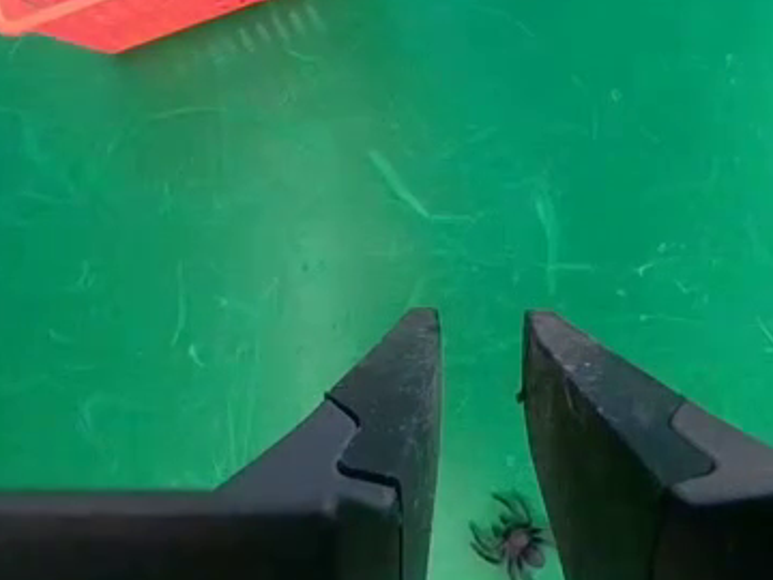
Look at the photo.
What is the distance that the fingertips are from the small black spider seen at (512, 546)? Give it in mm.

Approx. 156 millimetres

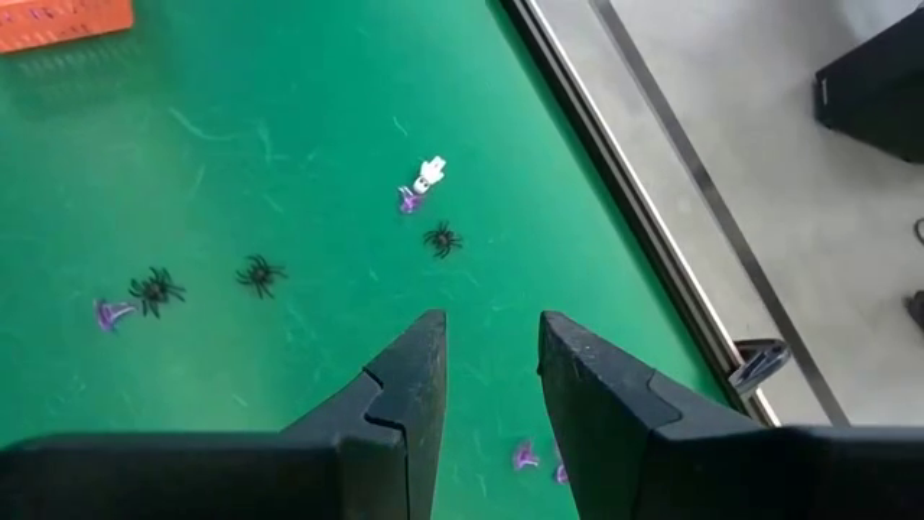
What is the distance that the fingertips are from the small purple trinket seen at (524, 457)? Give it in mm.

Approx. 295 millimetres

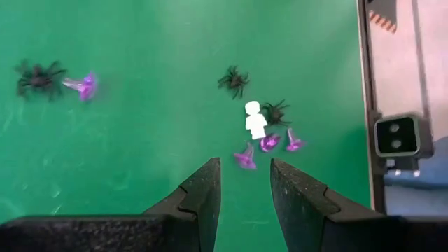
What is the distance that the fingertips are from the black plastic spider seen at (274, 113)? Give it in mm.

Approx. 131 millimetres

